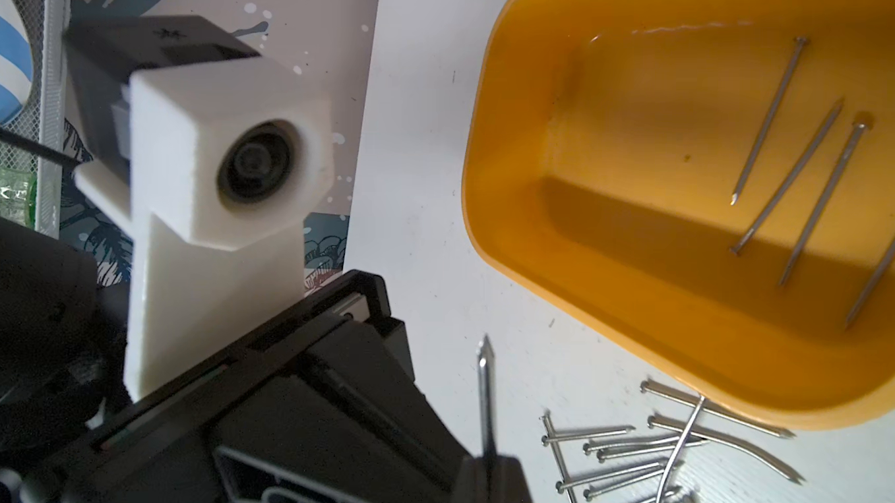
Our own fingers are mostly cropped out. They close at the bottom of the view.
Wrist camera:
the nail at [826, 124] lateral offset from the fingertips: 14.5 centimeters to the right
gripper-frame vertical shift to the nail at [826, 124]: 4.0 centimeters up
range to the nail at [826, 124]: 19.1 centimeters
